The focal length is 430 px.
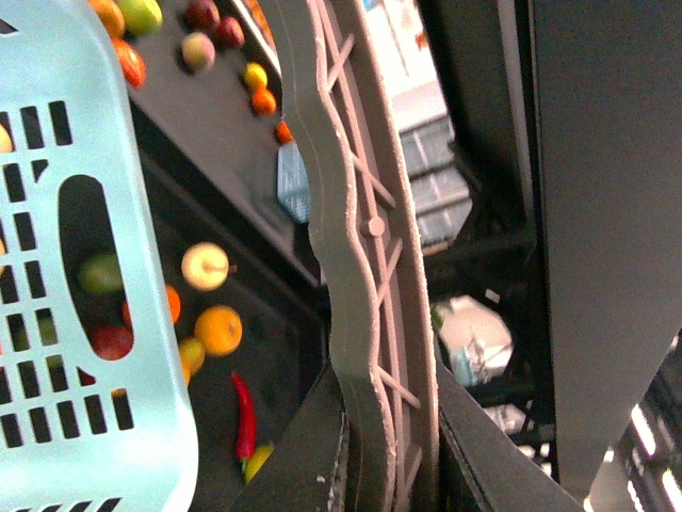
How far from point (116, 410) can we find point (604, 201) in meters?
0.311

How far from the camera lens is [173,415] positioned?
0.242m

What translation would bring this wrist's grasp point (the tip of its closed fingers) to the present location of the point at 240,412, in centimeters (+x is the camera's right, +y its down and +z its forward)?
(-20.0, 26.9, 71.0)

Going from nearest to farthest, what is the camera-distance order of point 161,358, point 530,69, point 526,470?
point 526,470
point 530,69
point 161,358

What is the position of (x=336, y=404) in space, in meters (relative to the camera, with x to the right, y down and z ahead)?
(-0.001, 0.024, 0.072)

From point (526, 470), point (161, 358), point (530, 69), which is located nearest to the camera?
point (526, 470)

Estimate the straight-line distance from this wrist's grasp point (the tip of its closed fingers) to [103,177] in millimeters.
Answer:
199

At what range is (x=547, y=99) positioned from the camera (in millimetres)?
195

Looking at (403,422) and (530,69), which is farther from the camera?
(530,69)

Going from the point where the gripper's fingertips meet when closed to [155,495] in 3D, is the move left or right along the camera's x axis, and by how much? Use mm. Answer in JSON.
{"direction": "left", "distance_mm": 107}

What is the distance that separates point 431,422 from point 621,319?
0.384m

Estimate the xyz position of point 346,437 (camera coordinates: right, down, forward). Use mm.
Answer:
(1, 27, 65)

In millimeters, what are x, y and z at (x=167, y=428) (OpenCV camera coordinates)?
(-98, 96, 241)

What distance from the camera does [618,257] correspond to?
29.3cm

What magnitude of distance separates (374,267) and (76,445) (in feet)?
0.803

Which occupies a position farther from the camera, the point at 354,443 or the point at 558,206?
the point at 558,206

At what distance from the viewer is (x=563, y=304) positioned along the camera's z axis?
0.361 meters

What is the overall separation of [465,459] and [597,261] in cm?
29.1

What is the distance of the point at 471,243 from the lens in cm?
101.0

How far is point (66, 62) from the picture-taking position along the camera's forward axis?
0.226 metres

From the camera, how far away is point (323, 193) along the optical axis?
7.1 cm

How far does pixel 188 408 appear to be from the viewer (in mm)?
248

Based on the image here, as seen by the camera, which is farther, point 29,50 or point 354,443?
point 29,50

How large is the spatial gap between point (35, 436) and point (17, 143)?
16.5 cm

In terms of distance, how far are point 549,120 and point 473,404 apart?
178mm

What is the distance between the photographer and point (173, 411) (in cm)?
24.2

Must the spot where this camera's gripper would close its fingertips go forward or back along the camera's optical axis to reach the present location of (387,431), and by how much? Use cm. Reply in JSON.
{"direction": "back", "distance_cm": 3.5}
